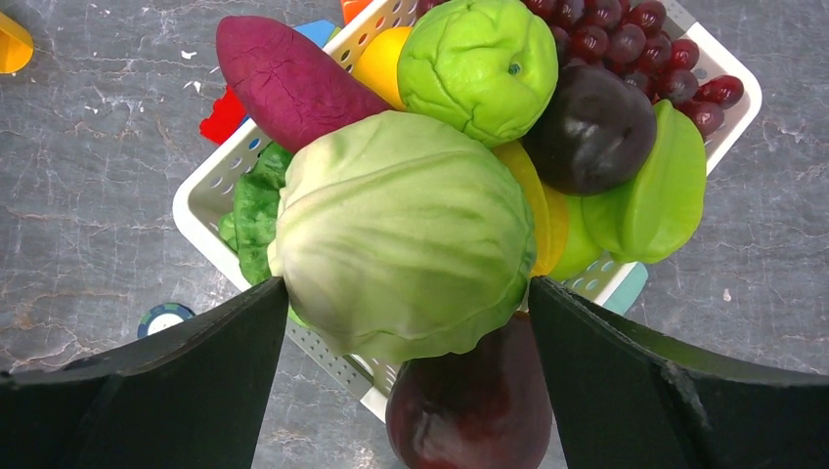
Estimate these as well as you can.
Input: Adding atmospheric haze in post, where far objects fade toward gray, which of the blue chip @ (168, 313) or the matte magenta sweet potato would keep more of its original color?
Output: the matte magenta sweet potato
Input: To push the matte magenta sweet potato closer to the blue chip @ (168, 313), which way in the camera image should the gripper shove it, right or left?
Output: left
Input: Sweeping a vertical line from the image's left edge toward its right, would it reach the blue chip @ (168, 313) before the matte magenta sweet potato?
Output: yes
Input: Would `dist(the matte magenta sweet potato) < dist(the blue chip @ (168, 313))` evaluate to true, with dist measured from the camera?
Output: yes
